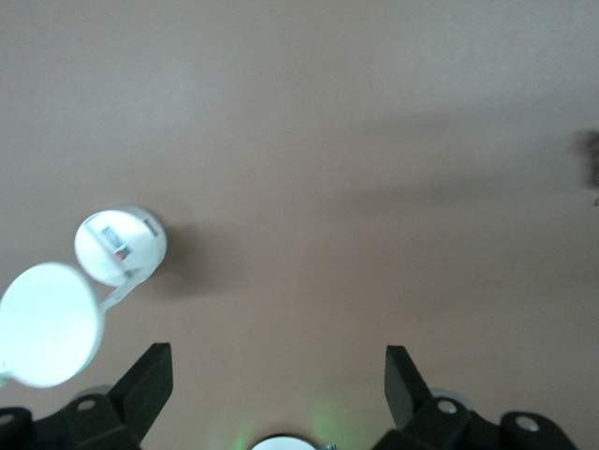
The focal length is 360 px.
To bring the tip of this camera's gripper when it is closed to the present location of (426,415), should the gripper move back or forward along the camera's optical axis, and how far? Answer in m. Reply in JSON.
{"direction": "back", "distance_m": 0.063}

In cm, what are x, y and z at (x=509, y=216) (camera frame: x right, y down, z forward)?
(32.2, -2.0, 56.0)

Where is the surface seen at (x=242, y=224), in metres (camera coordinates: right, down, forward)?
(-0.090, -0.007, 0.550)

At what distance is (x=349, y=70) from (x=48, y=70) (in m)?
0.399

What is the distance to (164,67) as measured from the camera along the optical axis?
478 mm

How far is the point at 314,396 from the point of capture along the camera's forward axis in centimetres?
65.8

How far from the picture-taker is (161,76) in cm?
48.1

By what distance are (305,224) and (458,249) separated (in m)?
0.247

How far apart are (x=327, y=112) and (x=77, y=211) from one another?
39.4cm

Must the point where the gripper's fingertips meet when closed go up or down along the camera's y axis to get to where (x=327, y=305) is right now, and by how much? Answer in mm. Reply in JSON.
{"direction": "down", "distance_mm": 63}

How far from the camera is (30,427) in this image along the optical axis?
0.101 metres

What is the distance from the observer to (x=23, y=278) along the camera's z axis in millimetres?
353

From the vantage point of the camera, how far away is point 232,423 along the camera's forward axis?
673 mm

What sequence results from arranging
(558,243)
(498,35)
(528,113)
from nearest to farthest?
1. (498,35)
2. (528,113)
3. (558,243)

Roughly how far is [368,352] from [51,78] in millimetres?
630

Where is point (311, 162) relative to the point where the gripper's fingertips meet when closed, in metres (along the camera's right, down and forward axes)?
(0.023, -0.158, 0.360)

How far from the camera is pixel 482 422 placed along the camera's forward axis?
10.6cm

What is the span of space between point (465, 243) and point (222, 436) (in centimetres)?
56.3

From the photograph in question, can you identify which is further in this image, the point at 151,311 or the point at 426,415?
the point at 151,311

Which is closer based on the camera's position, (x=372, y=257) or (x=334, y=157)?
(x=334, y=157)

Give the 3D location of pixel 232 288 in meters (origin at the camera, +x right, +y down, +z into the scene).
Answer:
(-0.112, 0.095, 0.584)

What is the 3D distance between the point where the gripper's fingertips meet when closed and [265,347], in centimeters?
48.1

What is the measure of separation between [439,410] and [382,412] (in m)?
0.652

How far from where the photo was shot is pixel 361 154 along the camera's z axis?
1.715 feet

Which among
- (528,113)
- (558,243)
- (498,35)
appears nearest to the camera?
(498,35)

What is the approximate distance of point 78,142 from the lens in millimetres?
505

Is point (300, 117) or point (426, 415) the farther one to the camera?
point (300, 117)
